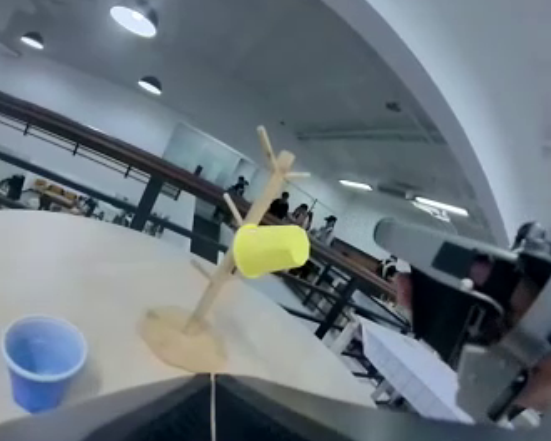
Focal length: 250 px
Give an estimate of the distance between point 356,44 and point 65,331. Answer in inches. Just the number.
153.6

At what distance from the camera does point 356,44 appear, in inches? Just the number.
118.0

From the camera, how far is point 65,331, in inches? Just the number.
6.6

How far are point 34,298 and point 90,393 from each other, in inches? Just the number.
6.8

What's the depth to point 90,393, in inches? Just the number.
7.2

